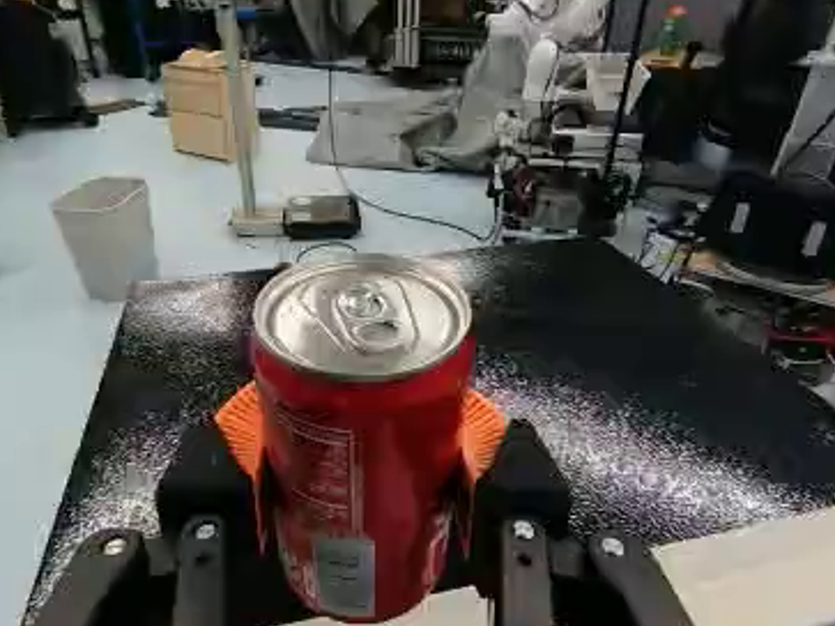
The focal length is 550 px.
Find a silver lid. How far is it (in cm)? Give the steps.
Position in the image: (364, 316)
Edges: (254, 317), (470, 317)
Size in the image = 470 − 254 = 216 px
Physical size ≈ 5.3 cm
Distance from the camera = focal length × physical size ÷ size in the image = 550 × 5.3 ÷ 216 = 13.5 cm
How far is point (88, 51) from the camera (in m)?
6.294
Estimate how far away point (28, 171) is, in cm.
345.1
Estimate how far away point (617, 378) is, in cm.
37.7
